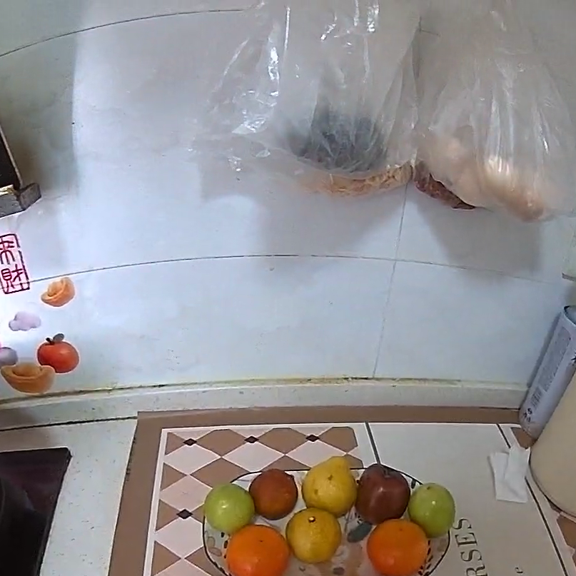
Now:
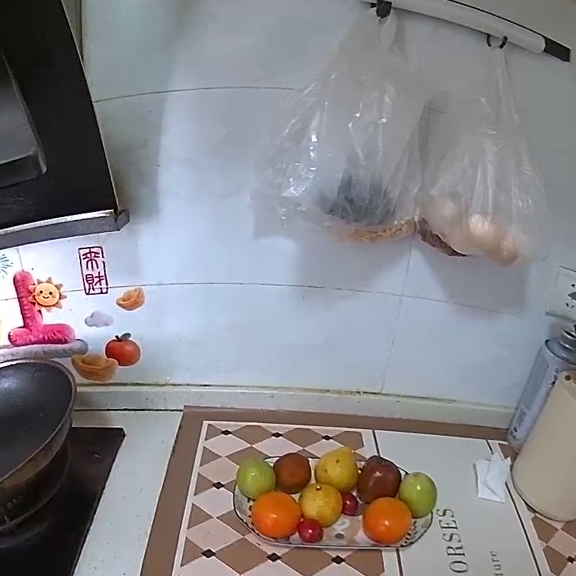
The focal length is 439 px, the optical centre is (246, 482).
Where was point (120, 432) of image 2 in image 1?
[65, 453]
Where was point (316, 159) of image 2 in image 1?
[279, 82]
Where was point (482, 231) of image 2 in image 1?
[503, 177]
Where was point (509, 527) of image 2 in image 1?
[533, 533]
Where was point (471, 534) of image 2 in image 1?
[492, 549]
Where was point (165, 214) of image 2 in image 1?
[87, 183]
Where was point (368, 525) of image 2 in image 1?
[374, 557]
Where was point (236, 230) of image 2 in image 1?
[179, 192]
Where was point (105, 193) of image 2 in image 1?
[4, 169]
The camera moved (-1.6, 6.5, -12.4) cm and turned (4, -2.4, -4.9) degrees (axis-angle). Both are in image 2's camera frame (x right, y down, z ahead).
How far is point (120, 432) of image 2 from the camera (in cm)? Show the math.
In image 1: (65, 453)
Lens distortion: too large to triangulate
Estimated depth ≈ 72.1 cm
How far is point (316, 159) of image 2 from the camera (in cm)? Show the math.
In image 1: (279, 82)
Lens distortion: too large to triangulate
Estimated depth ≈ 35.8 cm
